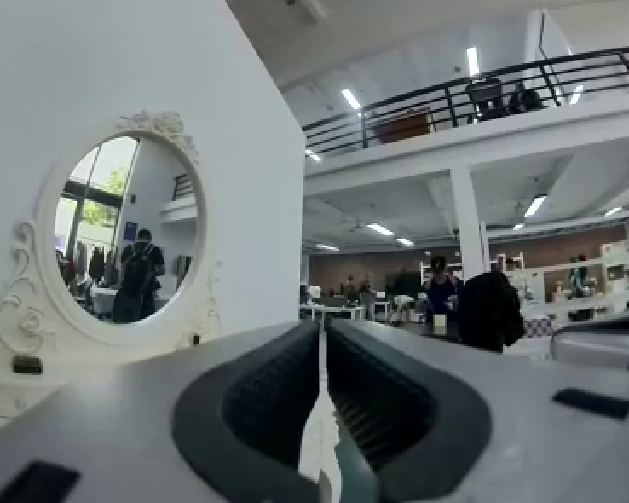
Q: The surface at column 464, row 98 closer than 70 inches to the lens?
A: no
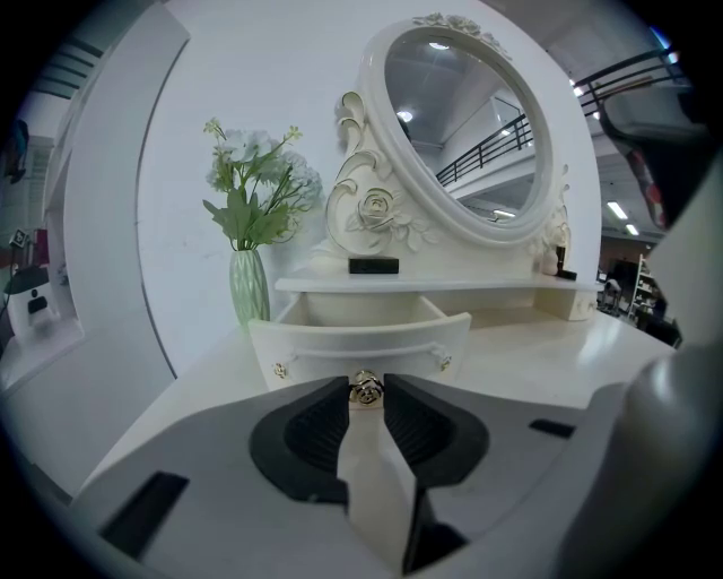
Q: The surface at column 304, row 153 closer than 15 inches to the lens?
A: yes
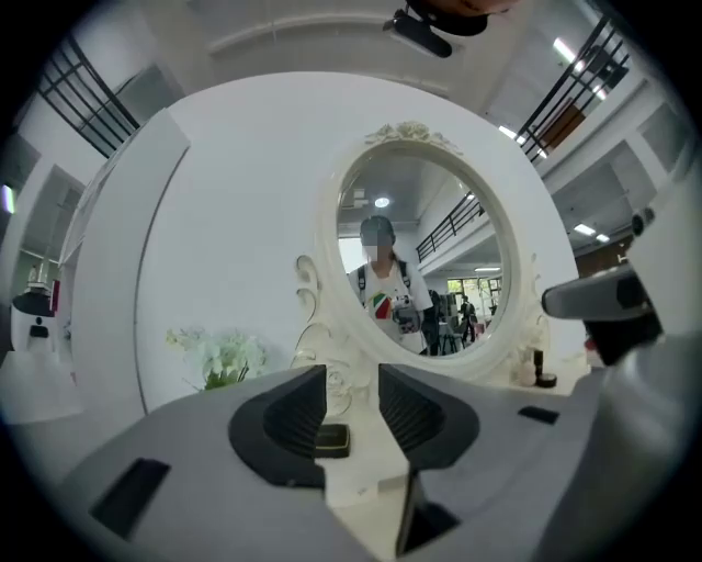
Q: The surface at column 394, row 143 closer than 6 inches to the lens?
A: no
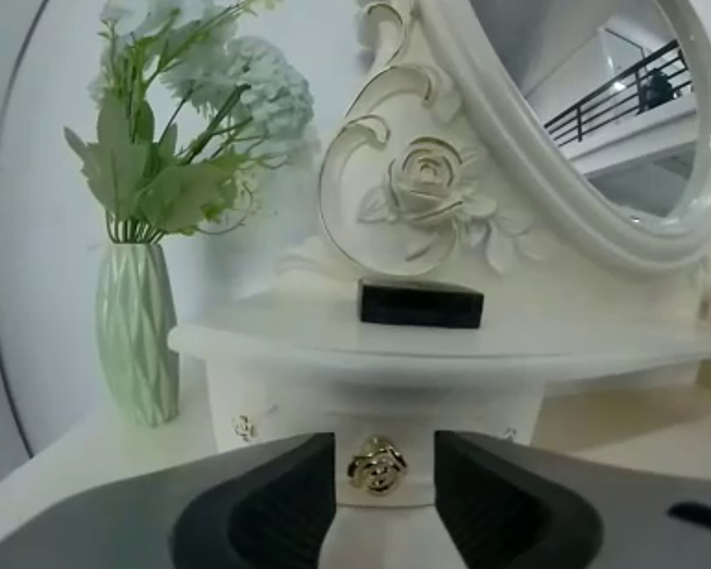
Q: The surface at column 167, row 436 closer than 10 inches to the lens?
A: yes
